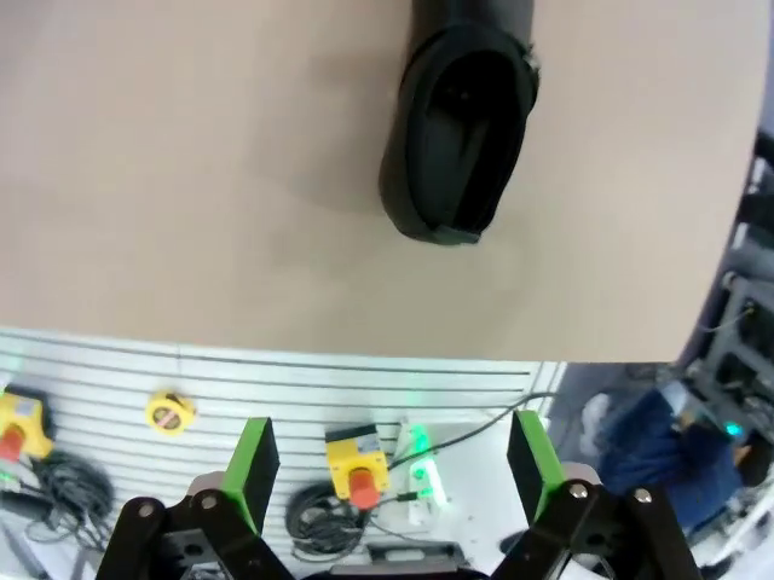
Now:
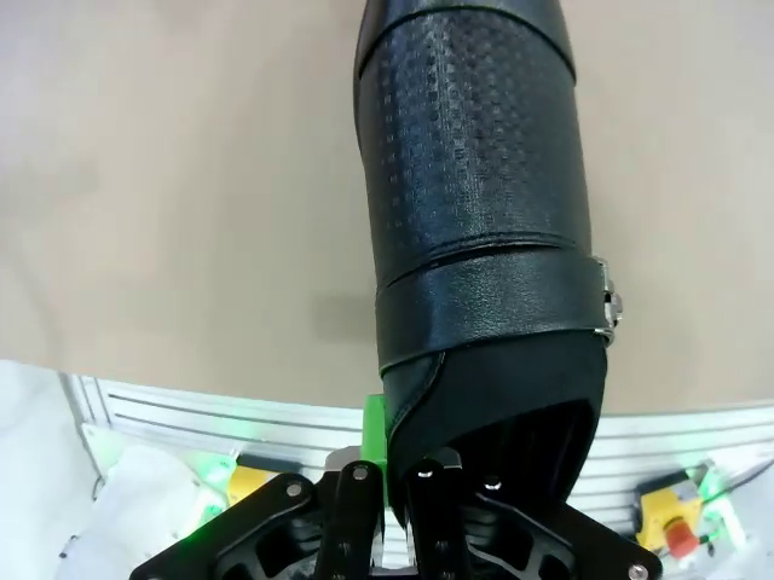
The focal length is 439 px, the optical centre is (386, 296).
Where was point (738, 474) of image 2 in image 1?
[446, 436]
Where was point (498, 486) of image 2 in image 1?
on the gripper
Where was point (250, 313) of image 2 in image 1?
out of view
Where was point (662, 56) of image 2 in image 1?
[173, 67]
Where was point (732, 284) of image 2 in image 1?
[261, 244]
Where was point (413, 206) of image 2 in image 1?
out of view
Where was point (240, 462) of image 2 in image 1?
[6, 391]
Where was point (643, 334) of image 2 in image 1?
[181, 281]
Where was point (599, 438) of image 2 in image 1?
[269, 383]
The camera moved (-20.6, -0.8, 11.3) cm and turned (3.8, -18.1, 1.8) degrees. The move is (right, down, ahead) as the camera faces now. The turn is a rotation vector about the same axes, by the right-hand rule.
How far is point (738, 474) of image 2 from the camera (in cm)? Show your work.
Match in image 1: (446, 436)
Lens distortion: too large to triangulate
Depth ≈ 42.7 cm
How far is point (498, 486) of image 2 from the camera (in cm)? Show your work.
Match in image 1: it moves with the camera, so can't triangulate
Depth ≈ 9.9 cm
